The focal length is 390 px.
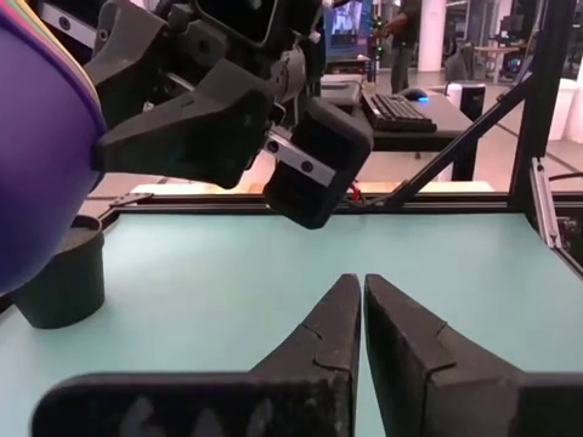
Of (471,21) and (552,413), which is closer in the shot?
(552,413)

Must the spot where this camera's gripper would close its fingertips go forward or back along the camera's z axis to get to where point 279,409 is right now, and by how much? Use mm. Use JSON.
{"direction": "back", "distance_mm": 72}

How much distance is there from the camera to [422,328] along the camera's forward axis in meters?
0.070

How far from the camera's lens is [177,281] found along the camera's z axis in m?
0.537

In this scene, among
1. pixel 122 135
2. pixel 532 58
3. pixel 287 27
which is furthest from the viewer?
pixel 532 58

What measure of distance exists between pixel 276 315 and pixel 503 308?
0.870ft

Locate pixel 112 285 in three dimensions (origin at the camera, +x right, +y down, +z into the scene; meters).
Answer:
(-0.234, 0.089, 0.536)

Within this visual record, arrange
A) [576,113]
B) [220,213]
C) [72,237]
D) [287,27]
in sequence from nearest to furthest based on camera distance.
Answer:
[287,27] → [72,237] → [220,213] → [576,113]

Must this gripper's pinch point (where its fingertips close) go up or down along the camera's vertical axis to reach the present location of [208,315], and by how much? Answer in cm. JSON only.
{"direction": "down", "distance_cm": 9.3}

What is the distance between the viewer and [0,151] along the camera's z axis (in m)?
0.099

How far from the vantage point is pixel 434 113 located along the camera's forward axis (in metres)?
1.170

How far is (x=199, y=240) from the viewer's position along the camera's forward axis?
2.083 feet

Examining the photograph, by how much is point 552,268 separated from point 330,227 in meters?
0.328

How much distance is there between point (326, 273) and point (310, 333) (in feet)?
1.520

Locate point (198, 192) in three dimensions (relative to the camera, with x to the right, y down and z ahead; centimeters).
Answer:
(-18.3, -5.2, 80.5)

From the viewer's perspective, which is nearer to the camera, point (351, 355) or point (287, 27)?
point (351, 355)

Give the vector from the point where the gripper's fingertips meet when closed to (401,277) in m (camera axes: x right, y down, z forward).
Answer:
(0.126, 0.058, 0.402)

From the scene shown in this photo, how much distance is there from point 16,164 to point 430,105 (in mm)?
1374

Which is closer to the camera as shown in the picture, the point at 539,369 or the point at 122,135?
the point at 122,135

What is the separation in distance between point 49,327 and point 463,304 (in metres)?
0.476

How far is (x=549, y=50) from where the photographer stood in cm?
54.3

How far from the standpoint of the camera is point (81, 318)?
47.5 cm

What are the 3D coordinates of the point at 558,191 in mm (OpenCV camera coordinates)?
(504, -52, 699)

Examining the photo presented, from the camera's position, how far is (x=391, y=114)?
3.404 ft

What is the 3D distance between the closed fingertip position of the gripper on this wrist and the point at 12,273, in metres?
0.094

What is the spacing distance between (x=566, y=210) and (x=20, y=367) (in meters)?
0.796

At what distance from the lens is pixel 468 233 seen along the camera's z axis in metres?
0.605
